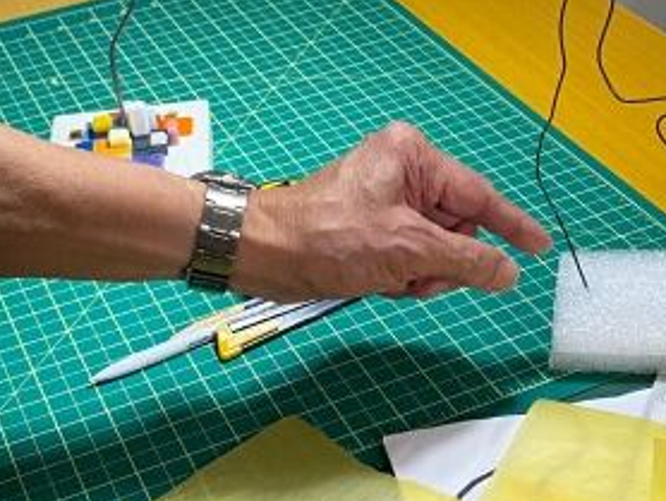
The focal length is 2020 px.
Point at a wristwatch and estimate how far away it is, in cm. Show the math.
Pixel: (219, 231)
Opposite edges: (207, 291), (231, 173)
Size in pixels = √((231 − 207)² + (291 − 173)²) = 120 px
Actual size ≈ 5.7 cm
Distance from the camera = focal length × actual size ÷ size in pixels = 2020 × 5.7 ÷ 120 = 96.0 cm
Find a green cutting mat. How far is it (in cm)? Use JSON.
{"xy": [116, 447], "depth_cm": 91.9}
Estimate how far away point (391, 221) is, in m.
0.957
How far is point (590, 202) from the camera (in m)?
1.044
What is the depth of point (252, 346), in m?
0.969
